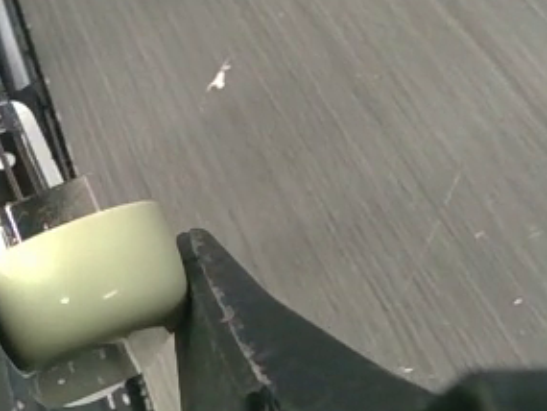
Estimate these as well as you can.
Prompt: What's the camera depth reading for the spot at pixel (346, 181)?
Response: 436 mm

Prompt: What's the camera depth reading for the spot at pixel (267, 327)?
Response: 96 mm

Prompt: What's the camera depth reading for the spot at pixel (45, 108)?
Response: 518 mm

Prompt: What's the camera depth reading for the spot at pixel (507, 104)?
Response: 431 mm

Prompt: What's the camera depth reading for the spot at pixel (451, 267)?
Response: 406 mm

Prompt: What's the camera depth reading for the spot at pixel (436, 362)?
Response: 391 mm

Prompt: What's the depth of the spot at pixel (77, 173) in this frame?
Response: 481 mm

